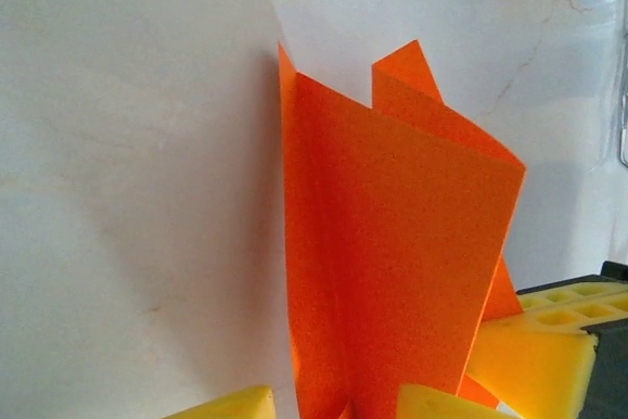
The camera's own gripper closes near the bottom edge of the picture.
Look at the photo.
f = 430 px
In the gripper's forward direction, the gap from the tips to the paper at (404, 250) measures 1.9 cm.
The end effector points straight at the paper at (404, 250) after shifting 1.6 cm to the right and 2.9 cm up.
